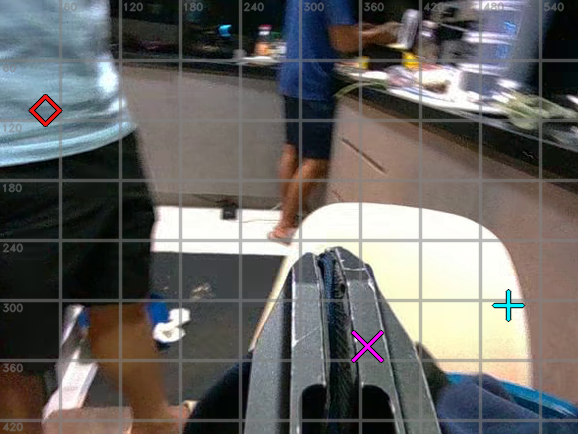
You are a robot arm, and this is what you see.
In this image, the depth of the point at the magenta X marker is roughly 73 millimetres.
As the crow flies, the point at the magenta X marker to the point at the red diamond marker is 612 millimetres.
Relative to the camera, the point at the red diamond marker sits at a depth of 549 millimetres.
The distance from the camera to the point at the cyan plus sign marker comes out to 506 millimetres.
